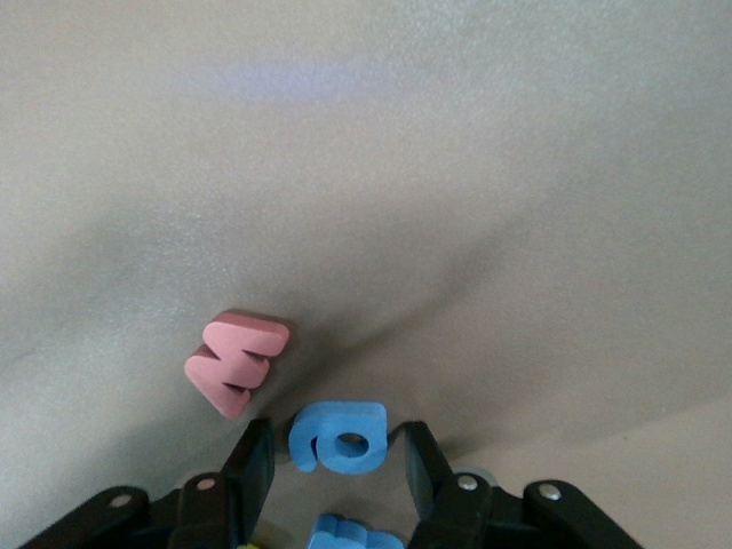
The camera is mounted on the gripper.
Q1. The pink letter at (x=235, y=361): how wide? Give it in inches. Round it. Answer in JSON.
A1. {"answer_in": 1}

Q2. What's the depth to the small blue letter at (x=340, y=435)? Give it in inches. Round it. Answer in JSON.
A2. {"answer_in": 6}

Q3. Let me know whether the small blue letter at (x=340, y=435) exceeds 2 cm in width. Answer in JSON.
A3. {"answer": true}

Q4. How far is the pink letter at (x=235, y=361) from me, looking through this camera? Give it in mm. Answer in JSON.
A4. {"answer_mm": 140}

